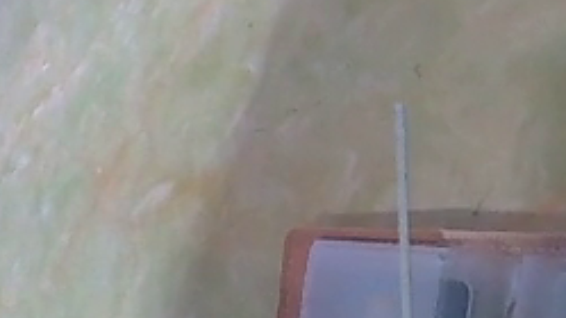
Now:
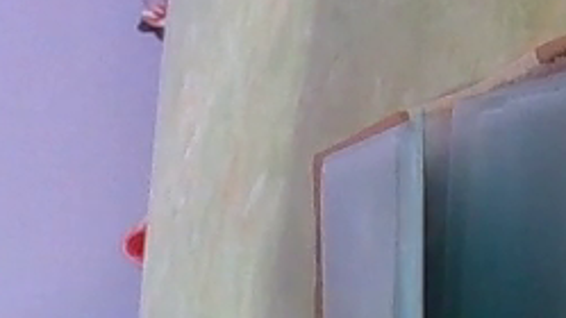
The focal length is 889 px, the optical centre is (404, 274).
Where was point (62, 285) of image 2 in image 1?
out of view
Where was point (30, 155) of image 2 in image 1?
out of view
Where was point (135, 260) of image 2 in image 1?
out of view
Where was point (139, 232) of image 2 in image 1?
out of view
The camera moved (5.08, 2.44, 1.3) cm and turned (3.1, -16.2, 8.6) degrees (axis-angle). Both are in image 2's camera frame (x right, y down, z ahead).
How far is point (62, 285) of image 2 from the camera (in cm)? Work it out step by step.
Same point in image 1: out of view, so can't triangulate
Estimated depth ≈ 62.9 cm
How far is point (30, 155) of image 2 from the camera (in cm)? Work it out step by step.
Same point in image 1: out of view, so can't triangulate
Estimated depth ≈ 63.1 cm
